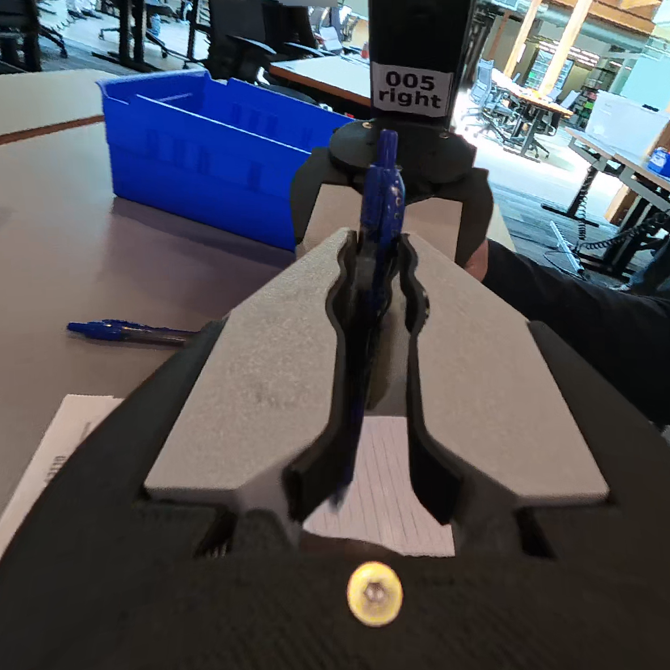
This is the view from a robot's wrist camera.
Prompt: Tell me the distance from the camera to the notepad seen at (x=383, y=492).
Response: 25.6 centimetres

Prompt: Quick one: depth of the surface at (x=500, y=195)?
Response: 378.3 centimetres

Prompt: Please tell me the depth of the surface at (x=360, y=366) as seen from the camera.
Response: 15.1 centimetres

